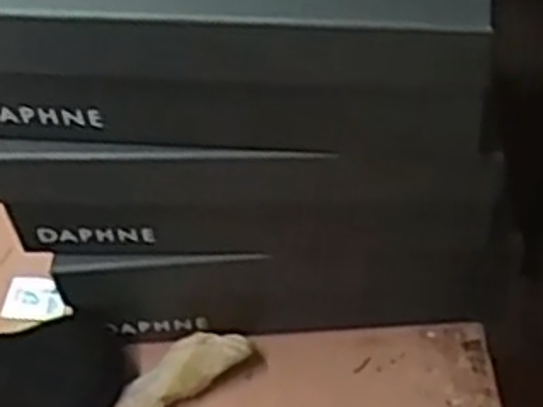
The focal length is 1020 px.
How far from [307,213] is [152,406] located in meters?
0.174

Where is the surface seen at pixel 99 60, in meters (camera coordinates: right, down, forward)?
(-0.088, -0.074, 0.525)

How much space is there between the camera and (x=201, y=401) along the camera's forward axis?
0.690m

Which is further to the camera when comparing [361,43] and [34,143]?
[34,143]

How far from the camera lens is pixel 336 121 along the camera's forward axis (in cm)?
53.5

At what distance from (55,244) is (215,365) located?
131 mm

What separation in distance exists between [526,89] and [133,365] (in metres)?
0.709

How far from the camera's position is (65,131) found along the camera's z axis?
0.576m

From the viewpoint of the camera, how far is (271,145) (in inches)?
22.04

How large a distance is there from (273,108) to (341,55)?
0.181ft

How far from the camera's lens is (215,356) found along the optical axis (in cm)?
67.8

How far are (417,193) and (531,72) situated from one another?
26.68 inches

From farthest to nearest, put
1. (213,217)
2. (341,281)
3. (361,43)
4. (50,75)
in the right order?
1. (341,281)
2. (213,217)
3. (50,75)
4. (361,43)

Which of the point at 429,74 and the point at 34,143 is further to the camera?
the point at 34,143

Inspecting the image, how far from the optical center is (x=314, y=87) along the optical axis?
0.513 m

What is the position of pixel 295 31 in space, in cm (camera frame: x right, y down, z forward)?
(1.1, -8.3, 48.9)

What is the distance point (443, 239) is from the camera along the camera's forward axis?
611 mm

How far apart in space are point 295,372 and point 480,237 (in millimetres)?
173

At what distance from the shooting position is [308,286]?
26.76 inches

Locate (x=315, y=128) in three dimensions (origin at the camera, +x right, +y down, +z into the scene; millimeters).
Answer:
(24, -40, 542)

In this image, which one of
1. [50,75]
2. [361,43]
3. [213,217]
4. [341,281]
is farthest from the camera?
[341,281]

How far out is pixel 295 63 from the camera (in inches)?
19.81

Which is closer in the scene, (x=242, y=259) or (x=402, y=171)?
(x=402, y=171)
